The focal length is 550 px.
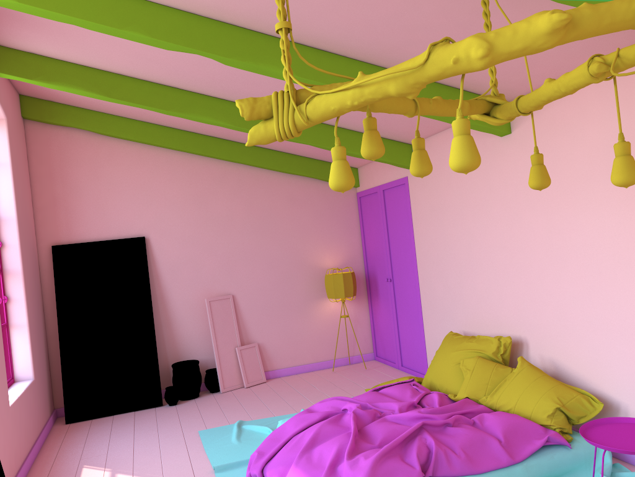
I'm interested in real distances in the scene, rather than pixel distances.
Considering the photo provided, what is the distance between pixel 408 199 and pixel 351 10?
11.3 feet

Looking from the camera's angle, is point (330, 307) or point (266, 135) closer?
point (266, 135)

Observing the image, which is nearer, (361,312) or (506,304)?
(506,304)

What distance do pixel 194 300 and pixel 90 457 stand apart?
263cm

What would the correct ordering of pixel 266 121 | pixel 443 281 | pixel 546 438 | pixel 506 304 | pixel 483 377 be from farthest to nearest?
pixel 443 281 > pixel 506 304 > pixel 483 377 > pixel 546 438 > pixel 266 121

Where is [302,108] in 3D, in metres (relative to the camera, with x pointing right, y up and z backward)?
(-0.06, 0.52, -2.10)

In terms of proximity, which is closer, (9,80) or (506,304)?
(506,304)

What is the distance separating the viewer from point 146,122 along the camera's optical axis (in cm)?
739

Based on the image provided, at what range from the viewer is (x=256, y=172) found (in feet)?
26.1

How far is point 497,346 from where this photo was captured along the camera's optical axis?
5055 millimetres

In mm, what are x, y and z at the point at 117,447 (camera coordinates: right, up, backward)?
(-2048, -2072, -5631)

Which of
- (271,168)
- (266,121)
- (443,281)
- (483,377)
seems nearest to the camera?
(266,121)

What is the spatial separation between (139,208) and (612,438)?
6.09 m

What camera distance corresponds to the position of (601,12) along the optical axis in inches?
62.5

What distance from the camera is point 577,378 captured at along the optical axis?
4478mm

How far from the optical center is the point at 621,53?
6.61 feet

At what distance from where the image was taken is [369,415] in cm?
445

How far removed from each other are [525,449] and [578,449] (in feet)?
1.37

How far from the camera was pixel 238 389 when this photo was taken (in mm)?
7530

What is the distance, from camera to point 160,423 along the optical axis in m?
6.32

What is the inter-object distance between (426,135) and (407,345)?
2.83 metres

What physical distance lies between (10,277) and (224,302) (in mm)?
2683

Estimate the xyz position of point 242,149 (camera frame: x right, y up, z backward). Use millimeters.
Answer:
(-1058, 1341, -7784)
